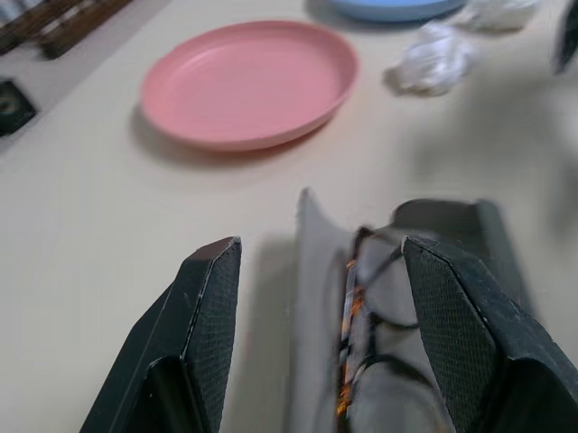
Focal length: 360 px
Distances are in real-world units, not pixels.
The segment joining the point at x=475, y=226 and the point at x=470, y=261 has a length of 3.8 in.
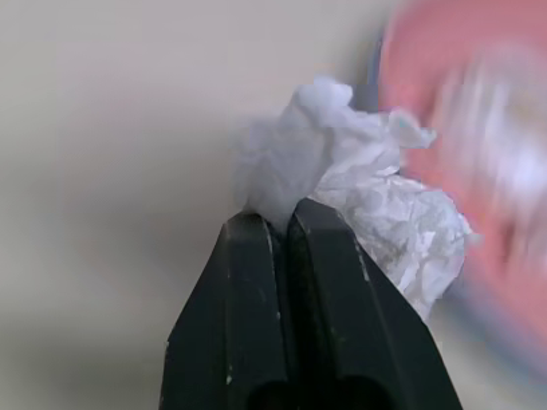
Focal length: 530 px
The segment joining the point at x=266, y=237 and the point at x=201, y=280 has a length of 0.5 in.
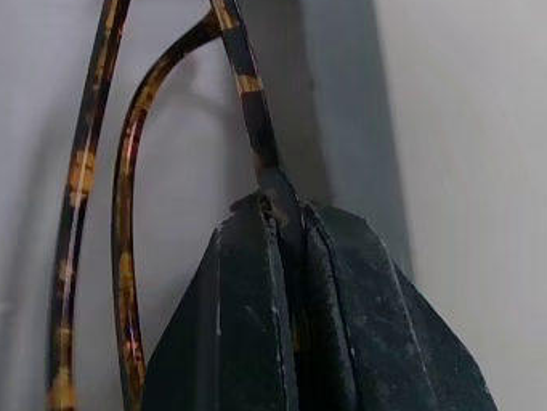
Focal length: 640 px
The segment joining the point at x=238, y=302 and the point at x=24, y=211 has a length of 3.4 in.
